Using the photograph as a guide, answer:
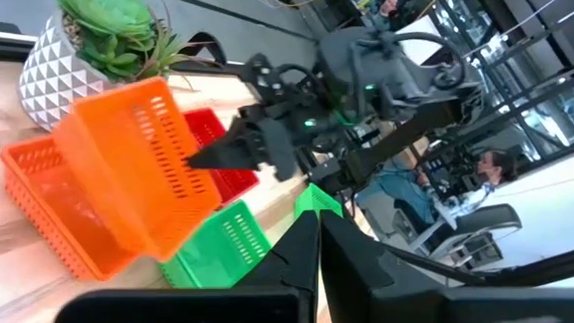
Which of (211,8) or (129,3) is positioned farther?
(211,8)

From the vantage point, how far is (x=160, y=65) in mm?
379

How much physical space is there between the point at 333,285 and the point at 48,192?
1.248 ft

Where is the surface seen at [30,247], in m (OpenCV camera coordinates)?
(-0.257, 0.087, 0.319)

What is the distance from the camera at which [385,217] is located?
251.3cm

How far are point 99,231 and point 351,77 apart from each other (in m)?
0.32

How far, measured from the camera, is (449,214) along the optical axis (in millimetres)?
2172

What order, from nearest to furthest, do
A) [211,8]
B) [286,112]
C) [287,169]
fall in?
1. [287,169]
2. [286,112]
3. [211,8]

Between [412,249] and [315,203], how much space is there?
2036mm

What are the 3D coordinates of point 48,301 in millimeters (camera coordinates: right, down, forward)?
(-232, 136, 308)

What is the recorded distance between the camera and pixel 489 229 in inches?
92.45

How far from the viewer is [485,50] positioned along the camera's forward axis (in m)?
3.96

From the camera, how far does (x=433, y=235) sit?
2.41 meters

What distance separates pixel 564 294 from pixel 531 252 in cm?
476.2

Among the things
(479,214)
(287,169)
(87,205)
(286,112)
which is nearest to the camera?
(287,169)

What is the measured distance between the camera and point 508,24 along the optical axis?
384.6 cm

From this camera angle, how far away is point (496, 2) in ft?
12.62

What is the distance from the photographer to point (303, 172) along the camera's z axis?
32.88 inches

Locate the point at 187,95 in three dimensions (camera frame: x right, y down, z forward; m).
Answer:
(-0.194, -0.129, 0.631)

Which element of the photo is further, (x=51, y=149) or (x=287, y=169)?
(x=51, y=149)

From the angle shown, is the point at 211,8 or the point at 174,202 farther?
the point at 211,8

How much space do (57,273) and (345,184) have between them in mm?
623

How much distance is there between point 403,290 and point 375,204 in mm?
2568
